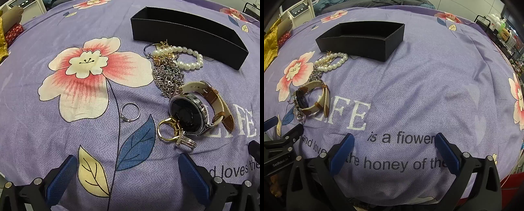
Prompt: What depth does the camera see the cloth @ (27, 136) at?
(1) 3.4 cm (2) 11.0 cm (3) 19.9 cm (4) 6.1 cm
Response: (2) 11.0 cm

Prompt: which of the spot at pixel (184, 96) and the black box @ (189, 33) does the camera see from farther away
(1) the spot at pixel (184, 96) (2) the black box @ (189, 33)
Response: (2) the black box @ (189, 33)

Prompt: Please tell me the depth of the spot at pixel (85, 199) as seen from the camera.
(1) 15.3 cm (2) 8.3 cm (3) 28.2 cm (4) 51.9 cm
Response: (2) 8.3 cm

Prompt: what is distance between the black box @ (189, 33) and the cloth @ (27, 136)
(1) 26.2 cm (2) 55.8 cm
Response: (1) 26.2 cm

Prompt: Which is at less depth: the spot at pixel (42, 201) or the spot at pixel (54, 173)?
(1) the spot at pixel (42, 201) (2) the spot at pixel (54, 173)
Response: (1) the spot at pixel (42, 201)

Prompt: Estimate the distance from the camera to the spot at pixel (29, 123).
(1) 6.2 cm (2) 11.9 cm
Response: (2) 11.9 cm

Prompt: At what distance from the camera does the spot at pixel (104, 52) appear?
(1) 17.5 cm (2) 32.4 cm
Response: (1) 17.5 cm

